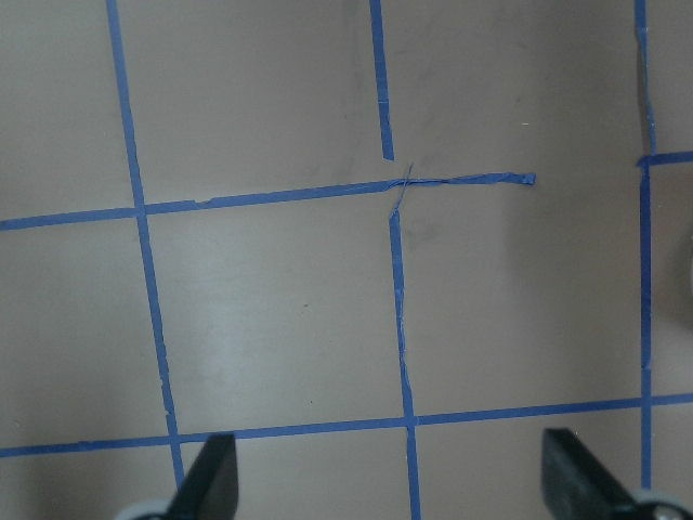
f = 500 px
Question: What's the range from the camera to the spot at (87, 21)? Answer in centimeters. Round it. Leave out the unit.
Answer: 46

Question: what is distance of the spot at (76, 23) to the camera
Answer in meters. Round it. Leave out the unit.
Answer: 0.46

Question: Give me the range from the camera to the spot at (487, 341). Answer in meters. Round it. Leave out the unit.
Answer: 0.49

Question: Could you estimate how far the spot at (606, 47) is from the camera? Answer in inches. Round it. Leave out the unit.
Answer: 18

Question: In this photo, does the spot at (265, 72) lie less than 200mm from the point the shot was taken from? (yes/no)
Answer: no

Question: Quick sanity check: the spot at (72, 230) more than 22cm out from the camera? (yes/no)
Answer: yes

